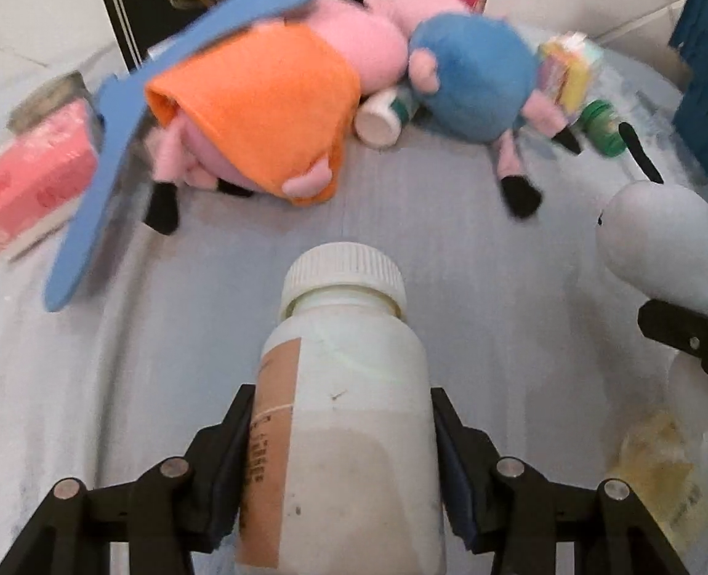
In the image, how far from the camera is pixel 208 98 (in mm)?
169

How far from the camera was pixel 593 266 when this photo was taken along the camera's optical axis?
22.4 cm

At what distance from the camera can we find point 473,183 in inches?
9.76

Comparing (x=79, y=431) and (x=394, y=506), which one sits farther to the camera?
(x=79, y=431)

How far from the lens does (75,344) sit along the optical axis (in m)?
0.182

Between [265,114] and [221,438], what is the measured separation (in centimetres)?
16.1

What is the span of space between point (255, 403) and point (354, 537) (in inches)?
1.81

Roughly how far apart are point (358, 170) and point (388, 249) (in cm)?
6.4

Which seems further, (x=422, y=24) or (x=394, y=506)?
(x=422, y=24)

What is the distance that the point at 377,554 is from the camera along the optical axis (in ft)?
0.207

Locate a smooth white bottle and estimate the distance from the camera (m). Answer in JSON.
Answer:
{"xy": [345, 423], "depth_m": 0.082}

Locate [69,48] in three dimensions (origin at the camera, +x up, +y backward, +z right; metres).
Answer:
(0.361, -0.353, -0.413)

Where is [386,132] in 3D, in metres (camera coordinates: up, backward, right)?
(0.105, -0.241, 0.023)

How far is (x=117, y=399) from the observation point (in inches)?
6.73

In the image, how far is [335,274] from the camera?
12.6 cm

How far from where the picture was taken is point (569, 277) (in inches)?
8.61

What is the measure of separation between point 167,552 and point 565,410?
0.203 metres

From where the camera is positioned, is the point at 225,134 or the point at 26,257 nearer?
the point at 225,134
